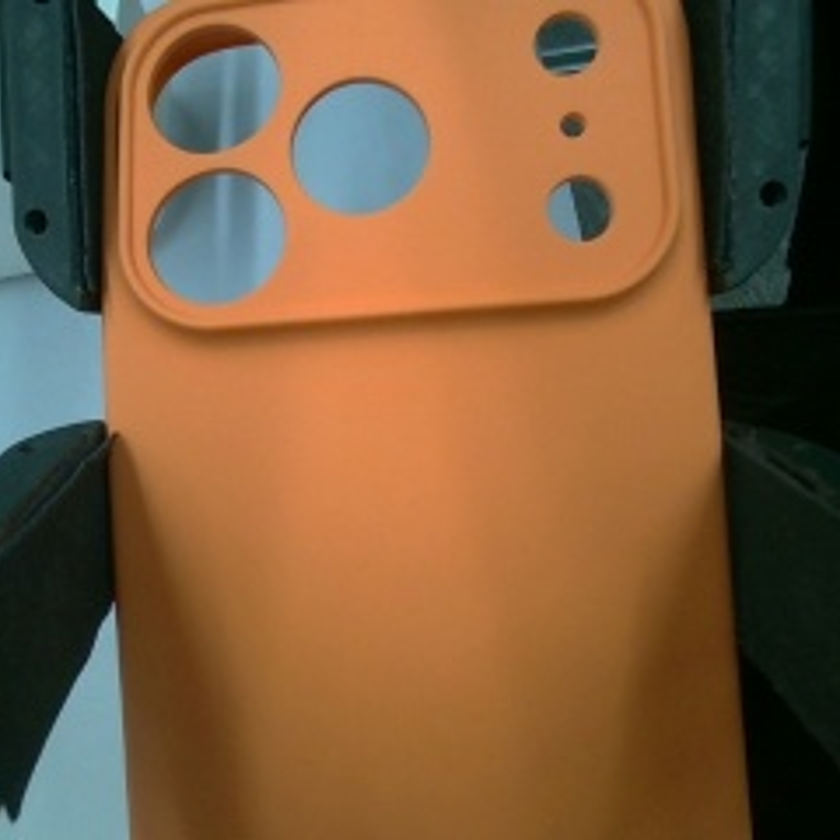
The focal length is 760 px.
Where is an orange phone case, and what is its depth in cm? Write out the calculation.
Position in the image: (432, 649)
Endpoints: (117, 435), (715, 407)
Size in the image = sqrt((715 - 117)^2 + (435 - 407)^2) = 599 px
True size ≈ 7.4 cm
Depth = focal length * true size / size in the image = 760 * 7.4 / 599 = 9.4 cm
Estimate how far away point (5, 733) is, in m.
0.064
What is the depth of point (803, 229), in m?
0.393
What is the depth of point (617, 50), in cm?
9.4
